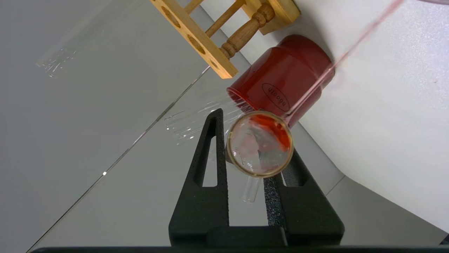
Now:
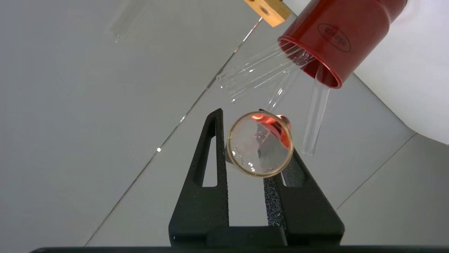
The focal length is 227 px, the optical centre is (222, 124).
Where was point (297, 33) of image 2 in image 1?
[244, 87]
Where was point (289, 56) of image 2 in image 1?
[238, 105]
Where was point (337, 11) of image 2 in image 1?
[279, 74]
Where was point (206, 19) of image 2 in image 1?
[161, 54]
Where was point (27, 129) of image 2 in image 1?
out of view
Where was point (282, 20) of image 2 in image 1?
[230, 76]
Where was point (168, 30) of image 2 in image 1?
[120, 59]
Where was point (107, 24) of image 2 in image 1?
[49, 44]
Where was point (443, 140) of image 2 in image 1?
[364, 184]
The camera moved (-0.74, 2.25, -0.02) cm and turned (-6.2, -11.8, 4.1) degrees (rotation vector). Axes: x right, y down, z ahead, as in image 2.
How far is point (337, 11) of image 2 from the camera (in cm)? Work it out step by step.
In image 1: (279, 74)
Lens distortion: small
Corrected for the turn = (279, 74) rotated by (6.2, 11.8, -4.1) degrees = (330, 36)
Parallax in y = 36 − 11 = 25 px
Pixels from centre = 36 − 124 = -88 px
Depth = (focal length × move down − pixels from centre × move ahead) ÷ parallax = (227 × 2.25 − (-88) × (-0.02)) ÷ 25 = (510.75 − 1.76) ÷ 25 = 508.99 ÷ 25 = 20.4 cm
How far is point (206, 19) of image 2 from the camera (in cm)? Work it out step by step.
In image 1: (161, 54)
Lens distortion: small
Corrected for the turn = (161, 54) rotated by (6.2, 11.8, -4.1) degrees = (202, 32)
Parallax in y = 32 − 19 = 13 px
Pixels from centre = 32 − 124 = -92 px
Depth = (focal length × move down − pixels from centre × move ahead) ÷ parallax = (227 × 2.25 − (-92) × (-0.02)) ÷ 13 = (510.75 − 1.84) ÷ 13 = 508.91 ÷ 13 = 39.1 cm
